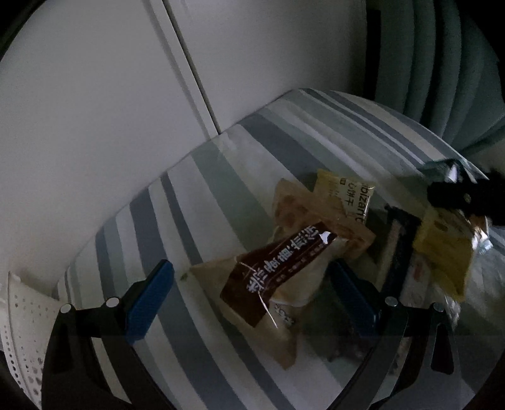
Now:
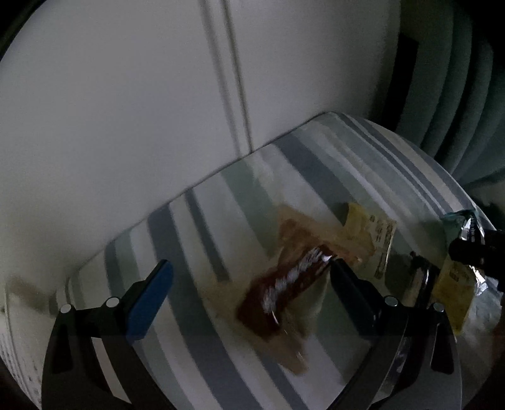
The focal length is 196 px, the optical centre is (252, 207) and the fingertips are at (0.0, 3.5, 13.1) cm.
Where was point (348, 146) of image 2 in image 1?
[311, 114]
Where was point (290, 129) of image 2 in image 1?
[258, 109]
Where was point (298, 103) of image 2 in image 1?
[263, 85]
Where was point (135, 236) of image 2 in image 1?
[121, 222]
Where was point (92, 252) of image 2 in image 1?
[84, 241]
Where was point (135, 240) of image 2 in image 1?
[121, 226]
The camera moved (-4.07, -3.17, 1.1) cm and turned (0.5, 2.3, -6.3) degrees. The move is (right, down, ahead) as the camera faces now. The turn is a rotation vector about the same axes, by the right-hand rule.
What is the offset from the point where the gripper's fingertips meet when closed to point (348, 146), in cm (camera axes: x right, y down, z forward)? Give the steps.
In image 1: (311, 114)
Lens distortion: too large to triangulate
Estimated depth ~ 22.2 cm
Right of the camera ~ 12.4 cm
Down from the camera ~ -7.9 cm
From the fingertips = (right, down, depth) - fingertips = (12.4, -7.9, 22.2) - (0.0, 3.5, 13.1) = (12.4, -11.4, 9.1) cm
Between the fingers? no
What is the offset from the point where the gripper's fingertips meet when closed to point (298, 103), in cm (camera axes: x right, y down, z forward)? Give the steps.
In image 1: (263, 85)
Lens distortion: too large to triangulate
Estimated depth ~ 20.9 cm
Right of the camera ~ 5.6 cm
Down from the camera ~ -12.7 cm
From the fingertips = (right, down, depth) - fingertips = (5.6, -12.7, 20.9) - (0.0, 3.5, 13.1) = (5.6, -16.2, 7.8) cm
Between the fingers? no
